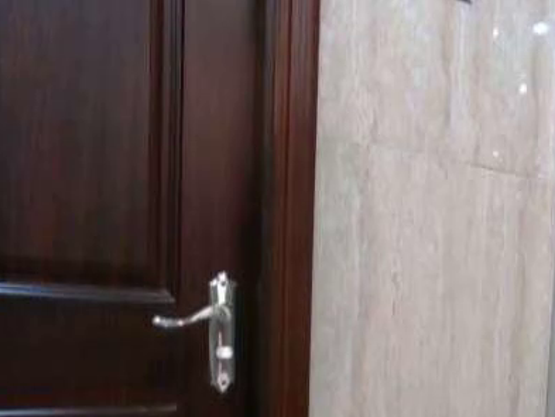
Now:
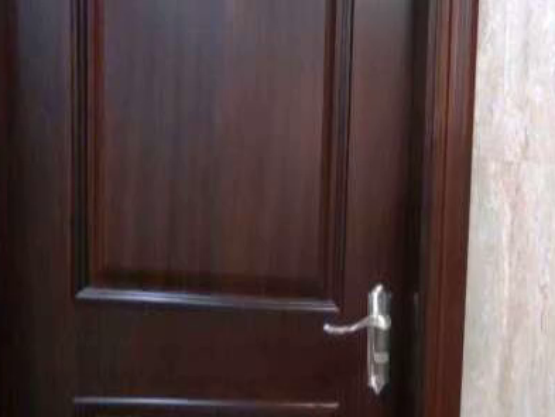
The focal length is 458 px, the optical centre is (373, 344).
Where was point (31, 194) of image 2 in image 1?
out of view
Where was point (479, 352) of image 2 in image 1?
[329, 345]
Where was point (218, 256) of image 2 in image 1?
[15, 237]
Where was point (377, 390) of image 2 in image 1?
[222, 389]
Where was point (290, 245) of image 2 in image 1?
[112, 226]
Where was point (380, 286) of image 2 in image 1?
[222, 274]
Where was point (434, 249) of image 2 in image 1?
[276, 234]
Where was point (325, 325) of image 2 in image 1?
[157, 318]
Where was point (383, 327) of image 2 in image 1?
[227, 319]
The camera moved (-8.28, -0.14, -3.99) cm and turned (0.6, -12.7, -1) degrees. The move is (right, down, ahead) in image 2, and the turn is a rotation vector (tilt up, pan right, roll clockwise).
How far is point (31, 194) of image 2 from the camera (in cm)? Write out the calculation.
Match in image 1: out of view, so can't triangulate
Estimated depth ≈ 71.9 cm
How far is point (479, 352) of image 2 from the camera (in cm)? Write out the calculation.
Match in image 1: (329, 345)
Lens distortion: small
Corrected for the turn = (329, 345) rotated by (-0.6, 12.7, 1) degrees = (431, 350)
Shift in x = 431 − 479 = -48 px
Pixels from centre = 431 − 373 = 58 px
Depth = (focal length × move right − pixels from centre × move ahead) / shift = (458 × (-8.28) − 58 × (-3.99)) / (-48) = (-3792.24 − (-231.42)) / (-48) = -3560.82 / (-48) = 74.2 cm
